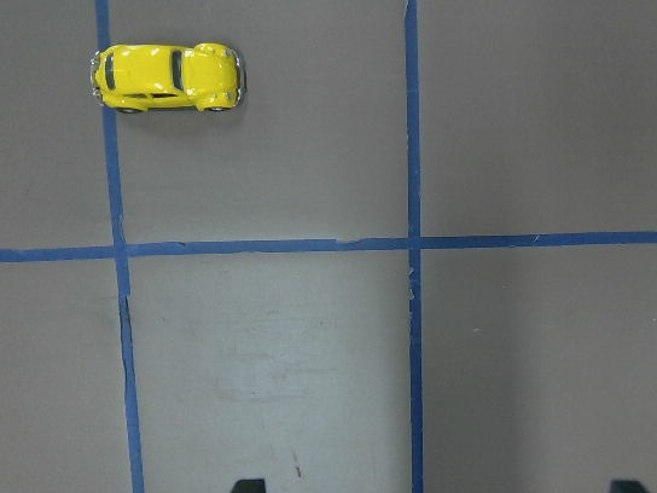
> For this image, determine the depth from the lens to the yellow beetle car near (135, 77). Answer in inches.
Estimated at 16.3 inches.
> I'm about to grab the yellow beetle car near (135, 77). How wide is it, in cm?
Just about 4.4 centimetres.
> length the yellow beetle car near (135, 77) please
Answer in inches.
I'd say 4.5 inches.
